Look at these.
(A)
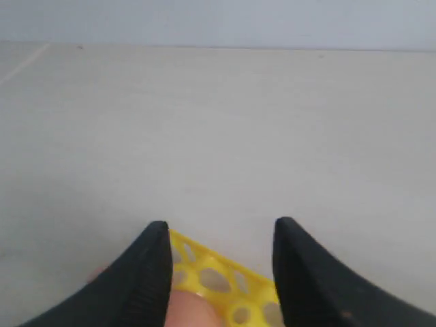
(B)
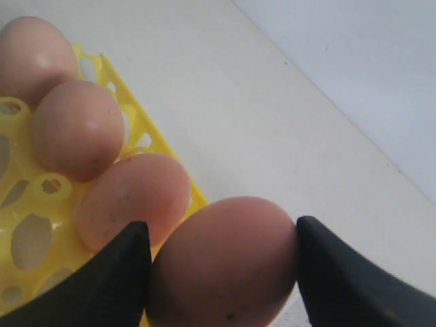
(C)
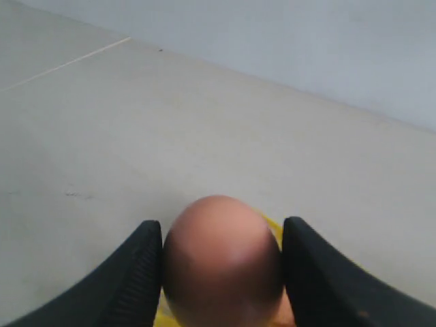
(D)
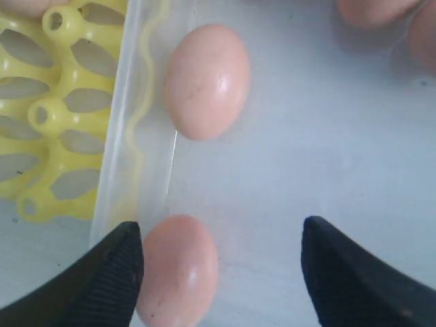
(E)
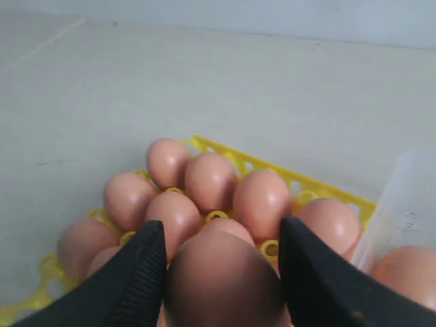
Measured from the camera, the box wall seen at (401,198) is 26 centimeters away.
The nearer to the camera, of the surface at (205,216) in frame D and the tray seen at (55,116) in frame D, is the tray seen at (55,116) in frame D.
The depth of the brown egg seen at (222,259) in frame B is 10 centimeters.
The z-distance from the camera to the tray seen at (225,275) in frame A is 22 centimeters.
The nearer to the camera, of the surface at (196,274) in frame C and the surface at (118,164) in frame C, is the surface at (196,274) in frame C.
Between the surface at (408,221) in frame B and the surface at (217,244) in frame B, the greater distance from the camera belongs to the surface at (408,221) in frame B.
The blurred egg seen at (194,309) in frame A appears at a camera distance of 17 centimeters.
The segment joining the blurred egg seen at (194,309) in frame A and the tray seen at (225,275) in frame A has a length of 5 centimeters.
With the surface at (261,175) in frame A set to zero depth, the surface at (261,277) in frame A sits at -9 centimeters.
